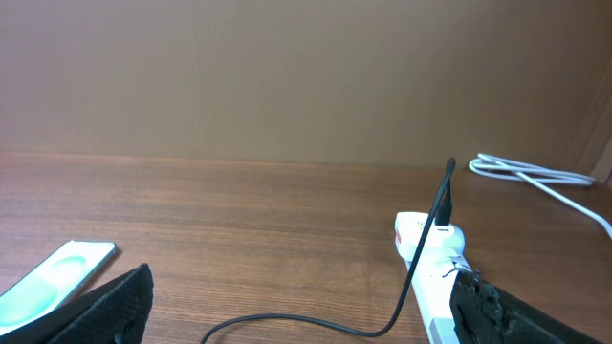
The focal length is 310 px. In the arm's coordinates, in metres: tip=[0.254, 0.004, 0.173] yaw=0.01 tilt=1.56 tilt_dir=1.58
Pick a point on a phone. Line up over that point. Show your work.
Phone: pixel (55, 280)
Where the gripper would land: below the picture
Gap right in the picture ≈ -0.270 m
Gap up in the picture ≈ 0.183 m
Picture right, in the arm's axes = (cos(yaw), sin(yaw)) = (cos(0.01), sin(0.01)) = (1.000, 0.010)
Picture up, in the arm's axes = (-sin(yaw), cos(yaw)) = (-0.010, 1.000)
Move = gap right × picture right + gap up × picture up = -0.270 × (1.000, 0.010) + 0.183 × (-0.010, 1.000) = (-0.272, 0.180) m
New position = tip + move = (0.254, 0.004) + (-0.272, 0.180) = (-0.018, 0.184) m
Distance to move = √((-0.272)² + 0.180²) = 0.326 m
Lined up before the move (within 0.02 m)? 0.326 ≥ 0.02, so no
